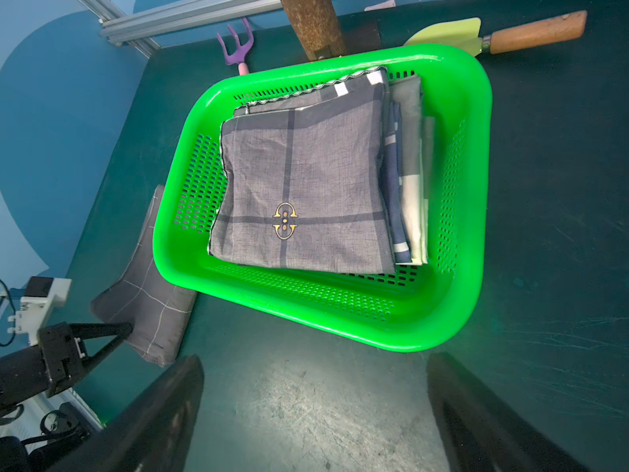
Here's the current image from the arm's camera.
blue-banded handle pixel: not found
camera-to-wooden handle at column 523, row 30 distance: 29.6 cm
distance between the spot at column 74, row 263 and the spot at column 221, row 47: 55.4 cm
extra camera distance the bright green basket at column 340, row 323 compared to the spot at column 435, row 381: 13.0 cm
